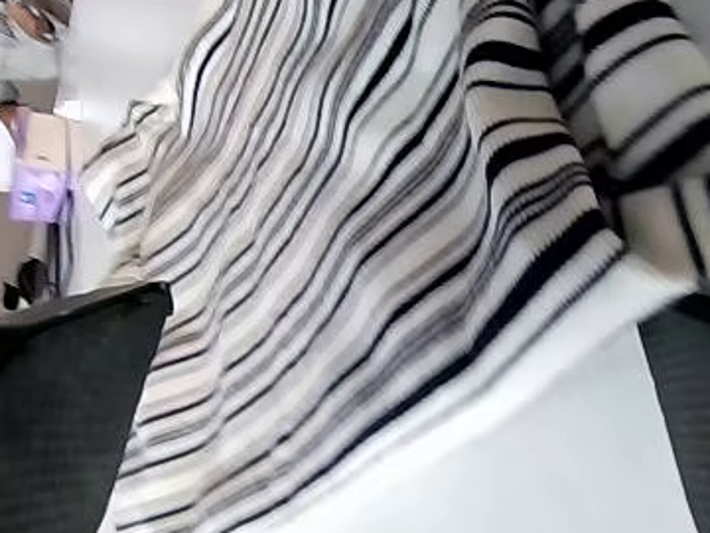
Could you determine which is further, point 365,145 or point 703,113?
point 365,145

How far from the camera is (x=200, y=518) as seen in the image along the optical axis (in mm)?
205

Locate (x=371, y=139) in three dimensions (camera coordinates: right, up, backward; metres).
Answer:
(0.004, 0.031, -0.147)

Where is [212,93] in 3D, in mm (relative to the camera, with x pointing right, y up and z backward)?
(-58, 71, -255)

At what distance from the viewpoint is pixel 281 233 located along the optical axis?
18.6cm

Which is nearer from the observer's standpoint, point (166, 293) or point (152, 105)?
point (166, 293)

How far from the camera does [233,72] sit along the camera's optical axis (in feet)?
0.789

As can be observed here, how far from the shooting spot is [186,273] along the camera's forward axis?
0.248m

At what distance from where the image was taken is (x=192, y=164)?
26.7 centimetres

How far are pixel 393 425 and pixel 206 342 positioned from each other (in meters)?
0.114

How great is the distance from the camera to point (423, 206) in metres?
0.127

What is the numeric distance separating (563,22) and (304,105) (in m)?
0.099

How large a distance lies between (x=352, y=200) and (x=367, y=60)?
0.121 ft

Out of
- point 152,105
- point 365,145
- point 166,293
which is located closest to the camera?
point 166,293

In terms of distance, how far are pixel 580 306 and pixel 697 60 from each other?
39mm

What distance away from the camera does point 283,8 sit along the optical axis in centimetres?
20.8

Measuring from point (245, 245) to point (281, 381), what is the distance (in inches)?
2.21

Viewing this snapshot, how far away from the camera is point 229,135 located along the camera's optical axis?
0.237 metres

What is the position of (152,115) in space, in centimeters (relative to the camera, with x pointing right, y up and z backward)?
(-10.3, 7.7, -32.1)

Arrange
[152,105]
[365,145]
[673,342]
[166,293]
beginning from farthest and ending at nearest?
[152,105] > [365,145] > [166,293] > [673,342]

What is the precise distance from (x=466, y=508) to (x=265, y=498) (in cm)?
7.1

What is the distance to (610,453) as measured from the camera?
3.72 inches

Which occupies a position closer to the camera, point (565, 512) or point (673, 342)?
point (673, 342)
